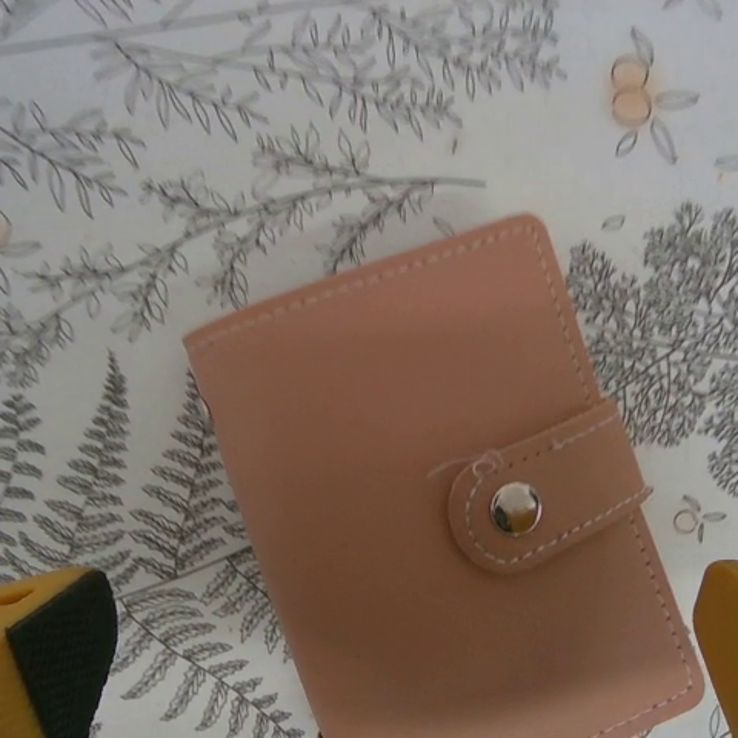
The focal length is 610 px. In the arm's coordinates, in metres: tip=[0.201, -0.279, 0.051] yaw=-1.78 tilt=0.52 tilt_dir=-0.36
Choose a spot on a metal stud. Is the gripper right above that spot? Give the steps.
Metal stud: pixel (514, 508)
Where the gripper would land: (392, 558)
Gap right in the image ≈ 0.024 m
Gap up in the image ≈ 0.009 m
Image right, in the arm's axes = (cos(yaw), sin(yaw)) = (cos(-1.78), sin(-1.78)) = (-0.208, -0.978)
Image up, in the arm's axes = (-sin(yaw), cos(yaw)) = (0.978, -0.208)
Move = gap right × image right + gap up × image up = 0.024 × (-0.208, -0.978) + 0.009 × (0.978, -0.208) = (0.004, -0.025) m
Target = tip + move = (0.201, -0.279) + (0.004, -0.025) = (0.205, -0.304) m
Distance to move = √(0.004² + (-0.025)²) = 0.025 m
Lined up (within 0.02 m)? 0.025 ≥ 0.02, so no
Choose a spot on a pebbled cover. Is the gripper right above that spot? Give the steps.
Pebbled cover: pixel (418, 380)
Where the gripper would land: (392, 558)
Gap right in the image ≈ 0.006 m
Gap up in the image ≈ 0.034 m
Image right, in the arm's axes = (cos(yaw), sin(yaw)) = (cos(-1.78), sin(-1.78)) = (-0.208, -0.978)
Image up, in the arm's axes = (-sin(yaw), cos(yaw)) = (0.978, -0.208)
Move = gap right × image right + gap up × image up = 0.006 × (-0.208, -0.978) + 0.034 × (0.978, -0.208) = (0.032, -0.013) m
Target = tip + move = (0.201, -0.279) + (0.032, -0.013) = (0.233, -0.292) m
Distance to move = √(0.032² + (-0.013)²) = 0.035 m
Lined up (within 0.02 m)? 0.035 ≥ 0.02, so no
